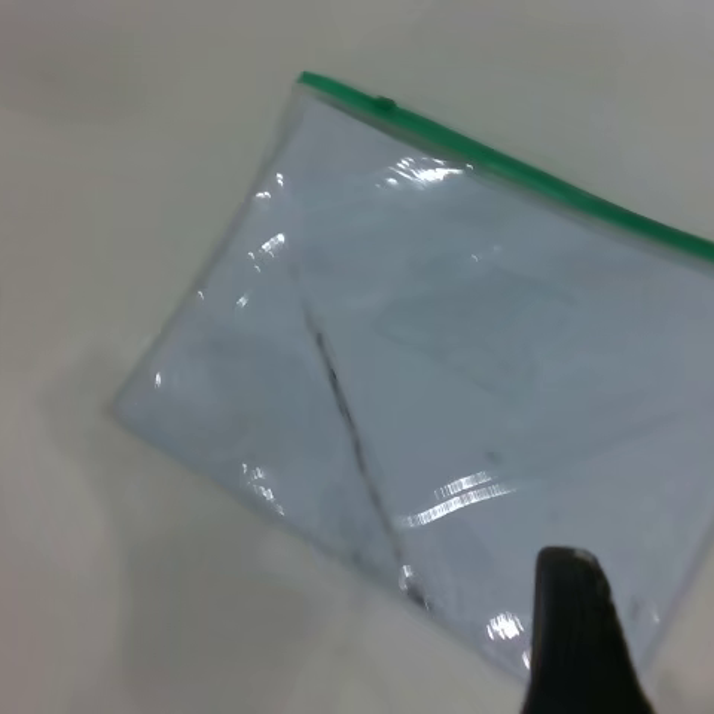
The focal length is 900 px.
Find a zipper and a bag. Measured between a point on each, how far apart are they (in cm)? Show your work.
Zipper: at (561, 186), depth ~ 46.5 cm
Bag: at (487, 357), depth ~ 44.9 cm
Gap in the image plane ~ 9.6 cm
Depth gap = 46.5 - 44.9 = 1.6 cm
Total distance = sqrt(gap in the image plane**2 + depth gap**2) = sqrt(9.6**2 + 1.6**2) = 9.7 cm
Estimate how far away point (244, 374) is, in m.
0.479
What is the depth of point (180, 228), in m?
0.518
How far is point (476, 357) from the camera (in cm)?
45.0
